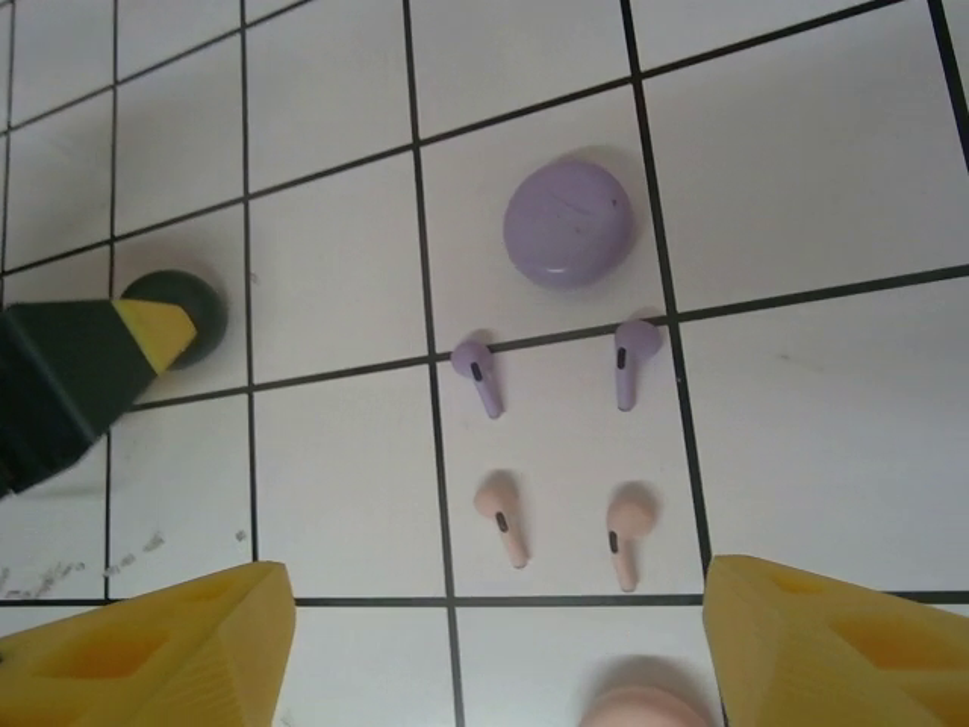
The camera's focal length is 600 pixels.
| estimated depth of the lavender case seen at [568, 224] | 220 mm. |
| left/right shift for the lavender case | Right 28 mm. |
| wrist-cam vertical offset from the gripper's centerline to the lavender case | Up 22 mm. |
